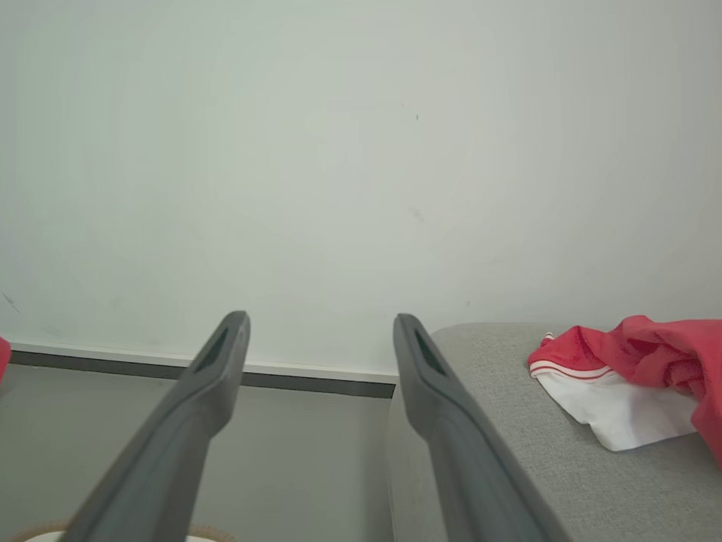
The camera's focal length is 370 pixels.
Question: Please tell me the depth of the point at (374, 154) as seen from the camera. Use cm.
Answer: 66.6 centimeters

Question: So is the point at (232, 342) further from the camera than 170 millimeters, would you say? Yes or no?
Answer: no

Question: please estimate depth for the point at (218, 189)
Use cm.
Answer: 68.4 centimeters

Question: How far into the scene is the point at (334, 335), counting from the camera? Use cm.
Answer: 79.5 centimeters

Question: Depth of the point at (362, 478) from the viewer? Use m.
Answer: 0.645 meters

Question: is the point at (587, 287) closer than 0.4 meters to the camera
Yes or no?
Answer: no

